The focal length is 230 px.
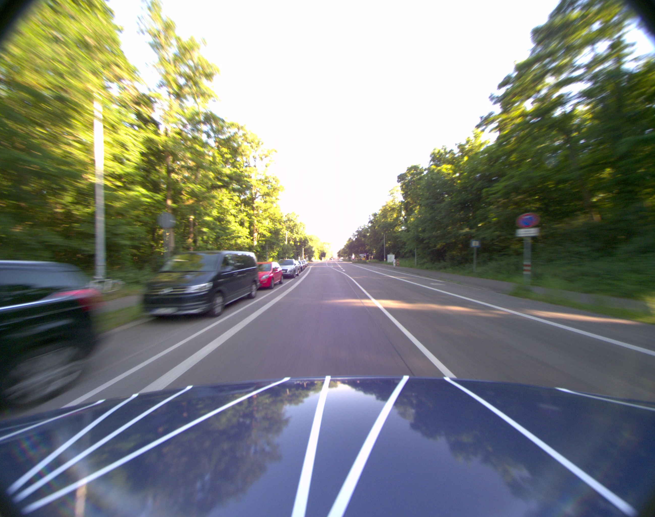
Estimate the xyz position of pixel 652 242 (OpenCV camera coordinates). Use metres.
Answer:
(14.51, -0.71, 10.27)

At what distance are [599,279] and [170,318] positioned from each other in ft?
56.5

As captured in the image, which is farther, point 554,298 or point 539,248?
point 539,248

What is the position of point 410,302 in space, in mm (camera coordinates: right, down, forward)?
(3122, 1655, 8674)

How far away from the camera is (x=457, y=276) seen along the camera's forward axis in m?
20.5

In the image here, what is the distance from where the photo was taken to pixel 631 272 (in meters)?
9.91

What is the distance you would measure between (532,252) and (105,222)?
25.5 meters

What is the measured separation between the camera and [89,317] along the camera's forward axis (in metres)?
3.28

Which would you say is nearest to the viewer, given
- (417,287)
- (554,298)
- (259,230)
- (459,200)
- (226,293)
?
(226,293)

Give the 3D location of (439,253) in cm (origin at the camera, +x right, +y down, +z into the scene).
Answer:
(1511, -67, 3116)

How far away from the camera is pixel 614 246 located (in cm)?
1300

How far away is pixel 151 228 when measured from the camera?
20506mm

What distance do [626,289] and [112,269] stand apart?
82.6 feet

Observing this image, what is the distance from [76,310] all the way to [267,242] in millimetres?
31714

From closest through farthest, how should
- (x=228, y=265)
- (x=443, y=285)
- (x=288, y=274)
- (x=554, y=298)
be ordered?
1. (x=228, y=265)
2. (x=554, y=298)
3. (x=443, y=285)
4. (x=288, y=274)

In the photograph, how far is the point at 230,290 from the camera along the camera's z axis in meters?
7.32

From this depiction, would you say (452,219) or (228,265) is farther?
(452,219)

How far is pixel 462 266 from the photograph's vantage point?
23.9 meters

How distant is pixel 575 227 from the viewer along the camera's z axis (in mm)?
14251

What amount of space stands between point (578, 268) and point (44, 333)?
19.3 metres

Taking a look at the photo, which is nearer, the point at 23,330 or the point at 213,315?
the point at 23,330

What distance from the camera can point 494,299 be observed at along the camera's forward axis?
390 inches

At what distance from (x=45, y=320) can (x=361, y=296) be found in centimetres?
869
